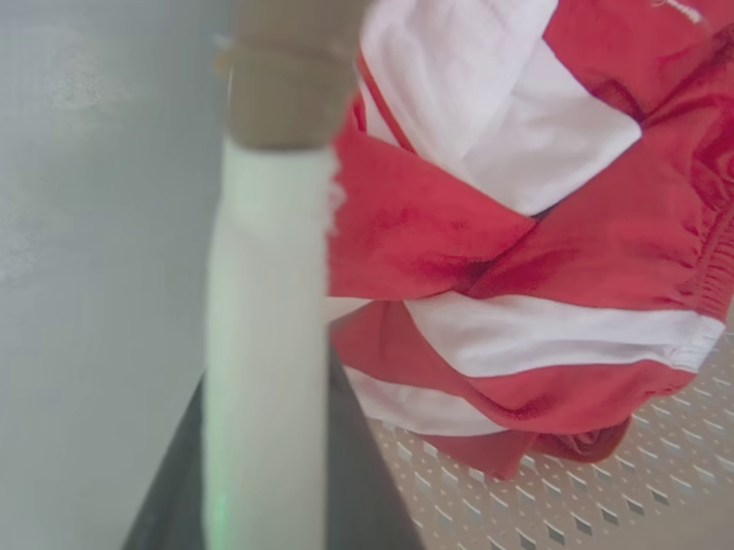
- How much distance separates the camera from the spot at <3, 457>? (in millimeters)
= 202
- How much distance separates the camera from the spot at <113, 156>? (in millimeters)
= 179
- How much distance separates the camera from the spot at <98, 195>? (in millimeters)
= 182
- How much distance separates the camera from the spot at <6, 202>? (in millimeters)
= 170
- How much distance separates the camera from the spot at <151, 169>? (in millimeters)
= 185
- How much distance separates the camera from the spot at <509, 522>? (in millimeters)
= 201
